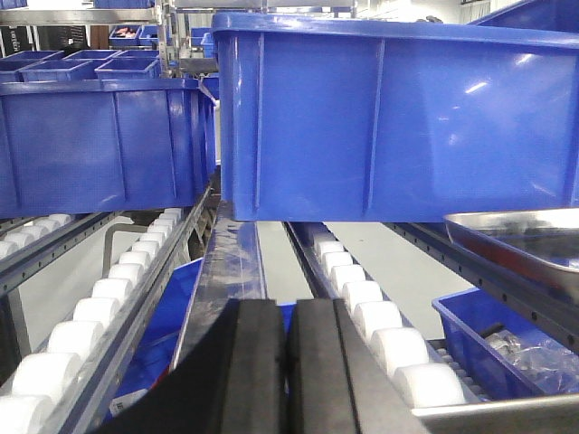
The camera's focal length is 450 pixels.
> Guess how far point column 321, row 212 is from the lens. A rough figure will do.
417mm
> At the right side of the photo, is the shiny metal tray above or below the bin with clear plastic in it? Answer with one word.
Above
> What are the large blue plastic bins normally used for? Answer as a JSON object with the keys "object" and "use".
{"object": "blue plastic bin", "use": "storing and carrying items"}
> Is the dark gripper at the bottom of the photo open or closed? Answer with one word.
Closed
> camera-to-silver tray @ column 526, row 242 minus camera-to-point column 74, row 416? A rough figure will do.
129mm
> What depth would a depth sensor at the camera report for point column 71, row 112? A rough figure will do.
561mm
